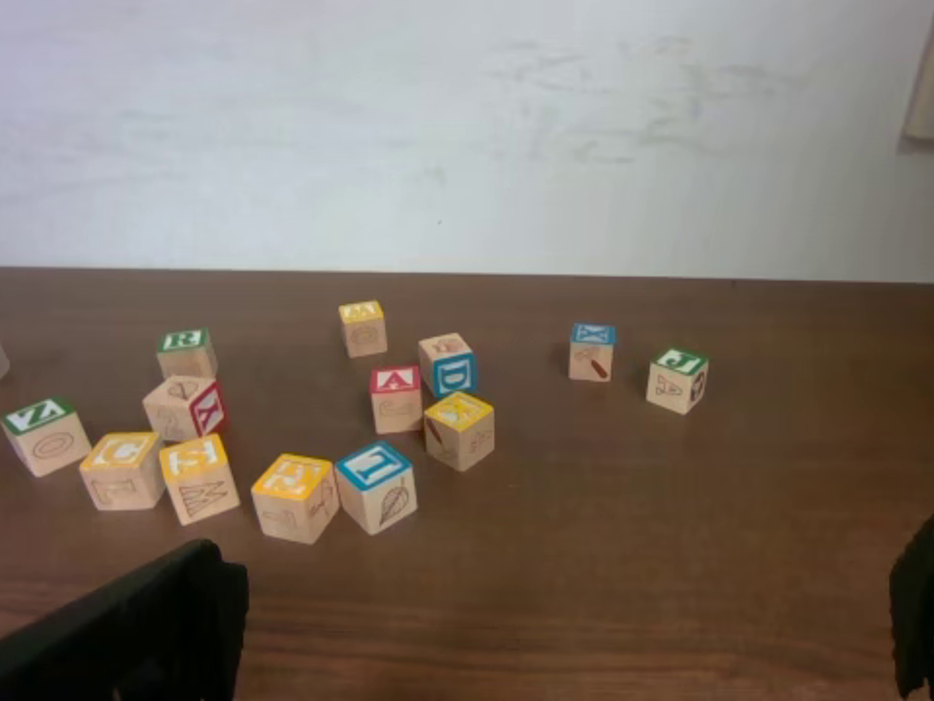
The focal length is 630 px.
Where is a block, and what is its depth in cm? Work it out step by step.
Pixel: (294, 489)
Endpoints: (252, 491), (338, 505)
Span in the image = √((338 - 252)² + (505 - 491)²) = 87 px
Real span ≈ 4.3 cm
Distance = focal length · real span / span in the image = 630 · 4.3 / 87 = 31.1 cm
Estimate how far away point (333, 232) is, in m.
0.62
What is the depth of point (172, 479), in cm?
32.0
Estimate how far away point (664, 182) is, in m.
0.60
